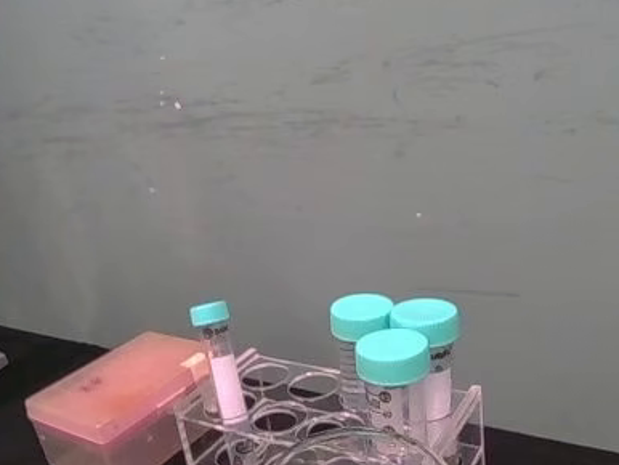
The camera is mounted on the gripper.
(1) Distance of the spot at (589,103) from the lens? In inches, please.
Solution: Roughly 23.0 in.
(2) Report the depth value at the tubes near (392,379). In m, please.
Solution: Roughly 0.273 m.
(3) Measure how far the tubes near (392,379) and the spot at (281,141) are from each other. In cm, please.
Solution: Roughly 53.2 cm.
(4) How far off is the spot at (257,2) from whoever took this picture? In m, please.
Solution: Roughly 0.727 m.
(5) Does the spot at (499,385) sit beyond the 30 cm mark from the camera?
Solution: Yep.
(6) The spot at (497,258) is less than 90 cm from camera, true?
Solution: Yep.
